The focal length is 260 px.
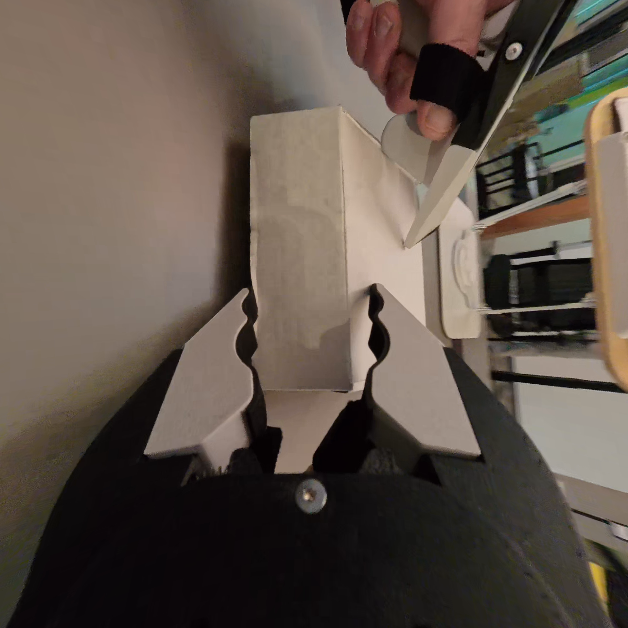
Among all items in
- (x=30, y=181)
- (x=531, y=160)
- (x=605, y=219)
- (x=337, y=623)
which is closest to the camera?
(x=337, y=623)

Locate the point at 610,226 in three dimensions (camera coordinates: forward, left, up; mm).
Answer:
(275, -309, 91)

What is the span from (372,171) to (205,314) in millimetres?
128

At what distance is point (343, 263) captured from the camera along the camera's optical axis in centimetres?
13.2

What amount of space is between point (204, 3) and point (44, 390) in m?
0.215

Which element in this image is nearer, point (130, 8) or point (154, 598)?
point (154, 598)

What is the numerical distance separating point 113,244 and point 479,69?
0.632 ft

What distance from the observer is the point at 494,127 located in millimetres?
137

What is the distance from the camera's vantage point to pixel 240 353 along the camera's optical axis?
93 mm

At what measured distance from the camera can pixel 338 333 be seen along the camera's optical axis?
0.430 feet

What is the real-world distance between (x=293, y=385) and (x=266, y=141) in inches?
5.11

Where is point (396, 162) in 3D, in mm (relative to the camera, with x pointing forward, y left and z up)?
(169, -53, 97)

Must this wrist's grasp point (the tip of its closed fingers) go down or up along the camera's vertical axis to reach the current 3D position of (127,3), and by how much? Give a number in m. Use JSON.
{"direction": "up", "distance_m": 0.131}

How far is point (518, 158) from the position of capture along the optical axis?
5.014 feet

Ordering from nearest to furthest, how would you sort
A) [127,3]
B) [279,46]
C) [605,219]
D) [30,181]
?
[30,181] → [127,3] → [279,46] → [605,219]

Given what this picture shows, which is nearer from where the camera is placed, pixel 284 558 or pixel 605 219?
pixel 284 558

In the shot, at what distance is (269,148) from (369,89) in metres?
0.204

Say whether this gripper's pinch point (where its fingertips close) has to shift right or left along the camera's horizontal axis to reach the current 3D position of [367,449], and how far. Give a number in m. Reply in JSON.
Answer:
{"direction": "right", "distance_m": 0.039}

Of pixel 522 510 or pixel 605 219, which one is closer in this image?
pixel 522 510

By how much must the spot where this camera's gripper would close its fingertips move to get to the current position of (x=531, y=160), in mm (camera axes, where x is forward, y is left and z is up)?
(1416, -1294, 899)

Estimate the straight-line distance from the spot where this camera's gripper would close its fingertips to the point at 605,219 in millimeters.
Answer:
343

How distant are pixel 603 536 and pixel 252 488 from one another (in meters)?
5.947

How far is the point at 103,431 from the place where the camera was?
2.51 inches

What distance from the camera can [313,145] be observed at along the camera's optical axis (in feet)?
0.449

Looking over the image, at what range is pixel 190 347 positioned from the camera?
90mm

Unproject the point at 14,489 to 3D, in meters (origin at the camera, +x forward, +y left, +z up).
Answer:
(0.093, 0.106, -0.062)

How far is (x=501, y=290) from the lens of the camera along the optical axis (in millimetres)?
1637
